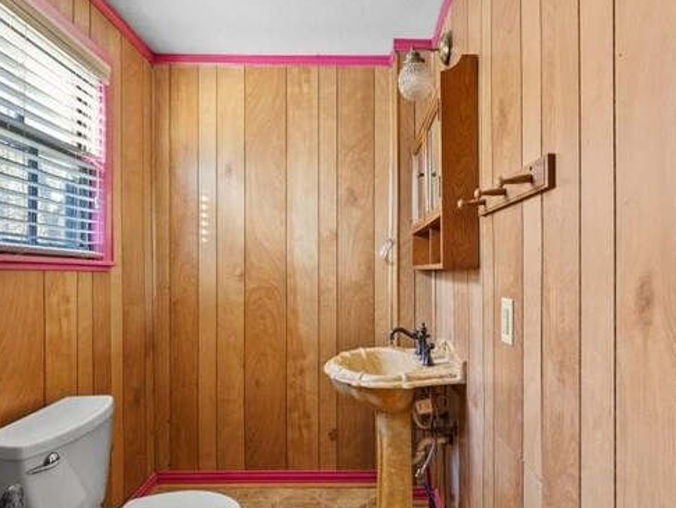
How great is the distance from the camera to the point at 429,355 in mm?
1907

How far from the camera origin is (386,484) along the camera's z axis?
70.0 inches

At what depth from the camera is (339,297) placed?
244 centimetres

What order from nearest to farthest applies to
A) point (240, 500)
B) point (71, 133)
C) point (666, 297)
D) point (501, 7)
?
point (666, 297) < point (501, 7) < point (71, 133) < point (240, 500)

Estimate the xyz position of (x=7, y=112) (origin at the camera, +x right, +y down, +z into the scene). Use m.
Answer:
(-1.08, -0.46, 1.40)

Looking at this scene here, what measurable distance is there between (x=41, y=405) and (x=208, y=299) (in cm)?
100

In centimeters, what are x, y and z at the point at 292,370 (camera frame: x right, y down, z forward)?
(-26, 65, 242)

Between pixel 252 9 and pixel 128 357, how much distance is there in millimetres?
1775

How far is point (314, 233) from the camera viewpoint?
2.44 metres

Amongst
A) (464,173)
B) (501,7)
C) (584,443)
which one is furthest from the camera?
(464,173)

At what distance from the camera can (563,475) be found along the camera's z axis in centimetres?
86

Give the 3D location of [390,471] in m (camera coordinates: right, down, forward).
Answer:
(0.21, 0.89, 1.77)

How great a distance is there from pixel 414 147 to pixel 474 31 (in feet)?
2.72

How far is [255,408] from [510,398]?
1636 millimetres

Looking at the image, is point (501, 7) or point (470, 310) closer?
point (501, 7)

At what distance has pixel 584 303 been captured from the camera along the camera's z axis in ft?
2.61

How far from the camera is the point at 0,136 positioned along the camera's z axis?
1.36 m

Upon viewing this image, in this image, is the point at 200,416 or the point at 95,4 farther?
the point at 200,416

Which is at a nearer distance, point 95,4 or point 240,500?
point 95,4

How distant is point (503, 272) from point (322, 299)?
135 centimetres

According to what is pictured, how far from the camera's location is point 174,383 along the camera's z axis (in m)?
2.41

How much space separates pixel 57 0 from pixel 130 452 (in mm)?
2022

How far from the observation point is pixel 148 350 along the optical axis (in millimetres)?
2344
